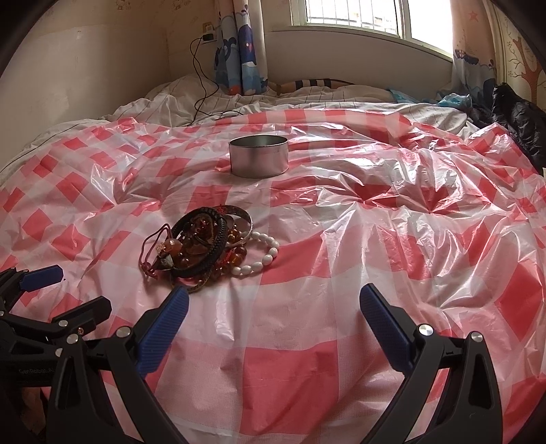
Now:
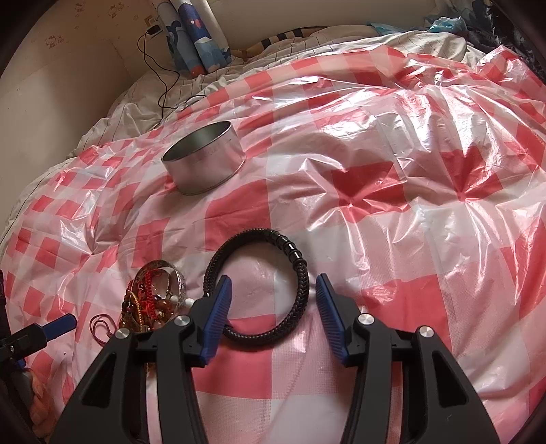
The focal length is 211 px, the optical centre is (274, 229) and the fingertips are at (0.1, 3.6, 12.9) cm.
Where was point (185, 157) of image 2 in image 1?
[251, 148]
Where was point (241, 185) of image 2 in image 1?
[296, 177]
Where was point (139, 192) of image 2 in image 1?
[190, 165]
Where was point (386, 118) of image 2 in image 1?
[390, 162]
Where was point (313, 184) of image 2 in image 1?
[343, 187]
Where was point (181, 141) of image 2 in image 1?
[243, 138]
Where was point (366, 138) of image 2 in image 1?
[376, 170]
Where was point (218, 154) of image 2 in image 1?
[275, 155]
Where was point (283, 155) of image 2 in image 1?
[322, 168]
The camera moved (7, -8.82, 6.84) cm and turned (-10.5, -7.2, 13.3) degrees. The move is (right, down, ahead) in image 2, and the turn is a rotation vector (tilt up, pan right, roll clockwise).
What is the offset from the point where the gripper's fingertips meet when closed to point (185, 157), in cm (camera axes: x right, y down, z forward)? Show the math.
Match in image 1: (251, 148)
Lens distortion: too large to triangulate
Depth by eye ≈ 19.6 cm
Right of the camera ≈ -9.2 cm
Down from the camera ≈ -7.4 cm
From the fingertips = (right, down, depth) - fingertips = (-9.2, -7.4, 19.6) - (0.1, 3.6, 12.9) = (-9.3, -11.0, 6.7) cm
Would the fingertips close on that exact spot? no
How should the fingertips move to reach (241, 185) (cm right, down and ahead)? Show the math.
Match in image 1: (296, 177)
Lens distortion: small
Without the rotation = (296, 177) rotated by (10.5, 7.2, -13.3) degrees = (307, 125)
Shift in x = 307 - 241 = 66 px
Pixels from centre = 307 - 274 = 33 px
Depth = (focal length · move right - pixels from centre · move ahead) / shift = (211 · 7 - 33 · 6.84) / 66 = (1477 - 225.72) / 66 = 1251.28 / 66 = 19.0 cm
Right of the camera = (x - centre x) · depth / focal length = (241 - 274) · 19.0 / 211 = -3.0 cm
Down from the camera = (y - centre y) · depth / focal length = (185 - 229) · 19.0 / 211 = -4.0 cm
From the fingertips = (right, down, depth) - fingertips = (-3.0, -4.0, 19.0) - (0.1, 3.6, 12.9) = (-3.1, -7.6, 6.1) cm
Would the fingertips close on that exact spot? no
